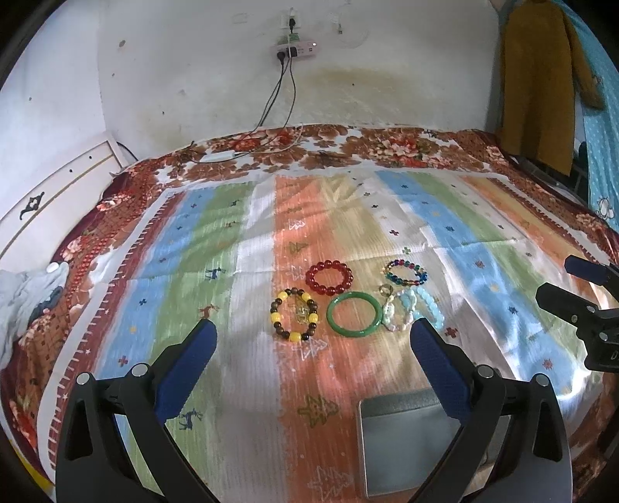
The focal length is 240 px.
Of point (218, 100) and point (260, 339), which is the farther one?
point (218, 100)

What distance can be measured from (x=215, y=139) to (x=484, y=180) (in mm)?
1151

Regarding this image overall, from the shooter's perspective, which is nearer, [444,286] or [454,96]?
[444,286]

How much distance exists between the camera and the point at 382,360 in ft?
0.83

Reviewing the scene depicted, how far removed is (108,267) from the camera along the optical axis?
39.4 centimetres

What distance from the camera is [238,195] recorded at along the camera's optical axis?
1.986 feet

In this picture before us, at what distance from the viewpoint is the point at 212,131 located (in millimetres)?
911

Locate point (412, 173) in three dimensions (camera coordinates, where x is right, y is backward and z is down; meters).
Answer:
(0.328, -0.712, -0.273)

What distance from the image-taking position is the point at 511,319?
268 millimetres

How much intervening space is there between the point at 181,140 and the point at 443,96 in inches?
52.11

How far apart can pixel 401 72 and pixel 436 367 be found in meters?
1.22

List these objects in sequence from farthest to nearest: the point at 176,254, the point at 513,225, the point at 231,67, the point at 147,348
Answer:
the point at 231,67 → the point at 513,225 → the point at 176,254 → the point at 147,348

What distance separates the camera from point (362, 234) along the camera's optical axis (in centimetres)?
45.0

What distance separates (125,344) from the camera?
25.6 cm

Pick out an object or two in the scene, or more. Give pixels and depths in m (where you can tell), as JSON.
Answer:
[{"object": "green bangle", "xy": [353, 314]}, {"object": "mustard garment", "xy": [542, 77]}, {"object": "open metal tin", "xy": [406, 445], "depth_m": 0.168}, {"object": "power strip", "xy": [295, 49]}, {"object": "white headboard", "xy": [58, 186]}]

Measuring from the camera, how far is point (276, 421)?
19.6cm

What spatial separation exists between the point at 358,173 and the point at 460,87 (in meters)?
0.92

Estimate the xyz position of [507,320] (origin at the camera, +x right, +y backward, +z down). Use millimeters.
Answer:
(300, -268, 100)
